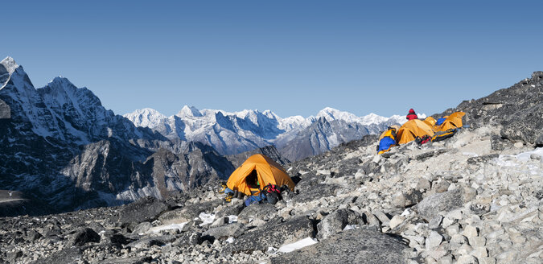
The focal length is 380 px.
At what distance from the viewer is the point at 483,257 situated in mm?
7875

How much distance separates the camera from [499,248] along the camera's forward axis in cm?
796

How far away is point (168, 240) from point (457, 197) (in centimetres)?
1105

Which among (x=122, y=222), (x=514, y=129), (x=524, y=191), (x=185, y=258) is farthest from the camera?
(x=122, y=222)

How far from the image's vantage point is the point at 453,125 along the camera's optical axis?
2906 centimetres

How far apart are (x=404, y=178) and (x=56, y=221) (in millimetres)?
21566

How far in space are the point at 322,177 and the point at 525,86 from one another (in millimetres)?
25535

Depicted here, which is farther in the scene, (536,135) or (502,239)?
(536,135)

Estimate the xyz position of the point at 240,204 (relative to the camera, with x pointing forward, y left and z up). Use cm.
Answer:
(2042, 168, -386)

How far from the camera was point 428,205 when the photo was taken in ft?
39.0

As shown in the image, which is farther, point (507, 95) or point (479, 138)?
point (507, 95)

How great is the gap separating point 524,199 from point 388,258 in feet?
12.8

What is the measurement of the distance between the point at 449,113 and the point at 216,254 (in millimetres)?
36266

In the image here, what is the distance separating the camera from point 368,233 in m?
11.0

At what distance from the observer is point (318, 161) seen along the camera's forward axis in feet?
111

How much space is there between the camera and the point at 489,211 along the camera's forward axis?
10.1m

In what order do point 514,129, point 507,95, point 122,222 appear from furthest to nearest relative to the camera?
point 507,95 > point 122,222 > point 514,129

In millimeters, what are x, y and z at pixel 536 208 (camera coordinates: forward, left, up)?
(8609, -6006, -1720)

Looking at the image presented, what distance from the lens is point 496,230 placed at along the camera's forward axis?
8555 millimetres

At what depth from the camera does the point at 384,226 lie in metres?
12.1

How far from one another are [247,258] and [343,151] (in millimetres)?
25911

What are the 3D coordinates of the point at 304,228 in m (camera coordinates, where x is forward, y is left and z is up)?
(12.82, -1.11, -3.27)

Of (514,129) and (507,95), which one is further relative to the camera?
(507,95)
